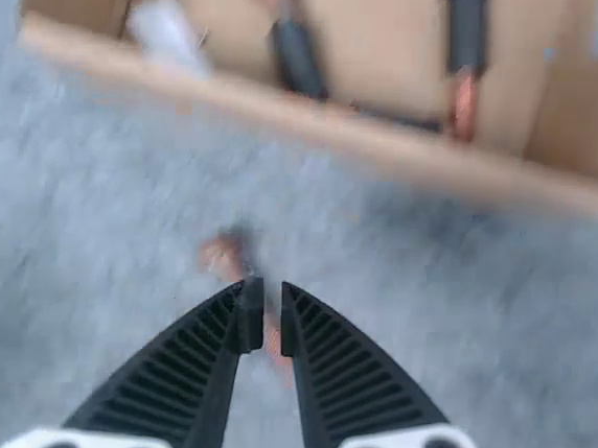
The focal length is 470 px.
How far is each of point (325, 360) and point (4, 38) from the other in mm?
193

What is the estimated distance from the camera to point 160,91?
0.157 m

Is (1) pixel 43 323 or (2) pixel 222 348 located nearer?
(2) pixel 222 348

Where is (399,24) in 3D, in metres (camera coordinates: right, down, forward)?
(0.044, -0.087, 0.205)

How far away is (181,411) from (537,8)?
0.221m

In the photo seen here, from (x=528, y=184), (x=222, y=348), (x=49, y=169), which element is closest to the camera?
(x=222, y=348)

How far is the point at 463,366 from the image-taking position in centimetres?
21.0

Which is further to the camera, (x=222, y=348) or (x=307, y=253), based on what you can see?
(x=307, y=253)

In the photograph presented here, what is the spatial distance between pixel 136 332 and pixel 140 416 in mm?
126

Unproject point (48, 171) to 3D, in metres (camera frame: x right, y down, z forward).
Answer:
(-0.104, -0.022, 0.198)

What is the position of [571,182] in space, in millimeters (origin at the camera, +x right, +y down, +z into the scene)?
(81, -12, 140)

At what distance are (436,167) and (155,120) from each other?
0.120m

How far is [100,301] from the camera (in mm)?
200

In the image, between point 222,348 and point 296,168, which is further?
point 296,168

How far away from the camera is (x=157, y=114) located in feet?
0.656

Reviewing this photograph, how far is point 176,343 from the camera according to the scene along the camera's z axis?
10.2cm

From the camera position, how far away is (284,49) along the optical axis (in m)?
0.188

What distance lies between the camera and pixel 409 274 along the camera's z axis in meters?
0.207

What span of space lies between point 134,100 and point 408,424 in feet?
0.559

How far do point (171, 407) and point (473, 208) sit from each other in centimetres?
16.3

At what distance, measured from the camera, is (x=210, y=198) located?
0.202 meters

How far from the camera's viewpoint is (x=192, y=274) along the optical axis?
0.202m

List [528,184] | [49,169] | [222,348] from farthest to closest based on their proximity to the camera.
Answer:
[49,169], [528,184], [222,348]
